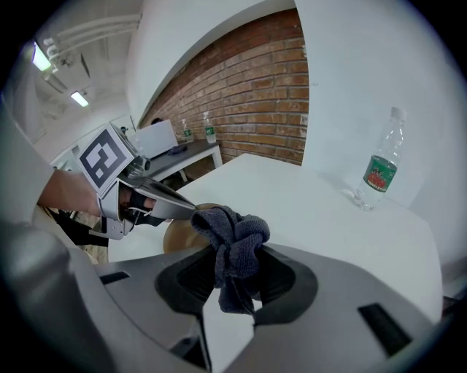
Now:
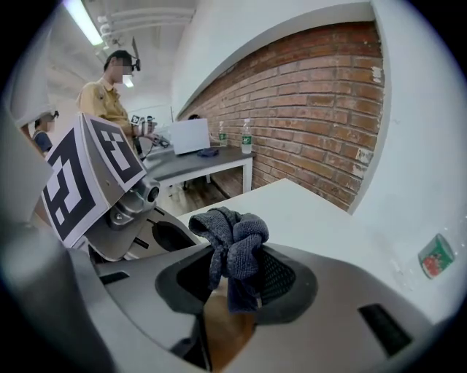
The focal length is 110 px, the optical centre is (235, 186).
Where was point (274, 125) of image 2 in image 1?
[230, 113]
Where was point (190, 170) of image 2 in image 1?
[165, 169]
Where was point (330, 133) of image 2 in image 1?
[275, 109]
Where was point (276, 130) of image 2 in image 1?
[233, 116]
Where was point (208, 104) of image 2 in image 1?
[167, 105]
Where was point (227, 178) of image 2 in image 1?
[201, 172]
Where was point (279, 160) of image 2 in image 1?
[241, 142]
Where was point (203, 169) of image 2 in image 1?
[175, 165]
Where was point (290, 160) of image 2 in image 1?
[250, 139]
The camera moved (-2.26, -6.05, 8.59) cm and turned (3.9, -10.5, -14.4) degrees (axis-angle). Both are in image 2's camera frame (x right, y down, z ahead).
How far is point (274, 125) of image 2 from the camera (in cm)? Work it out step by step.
In image 1: (230, 113)
Lens distortion: too large to triangulate
Estimated depth ≈ 55.2 cm
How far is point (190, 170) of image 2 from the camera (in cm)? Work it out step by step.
In image 1: (165, 169)
Lens distortion: too large to triangulate
Estimated depth ≈ 58.0 cm
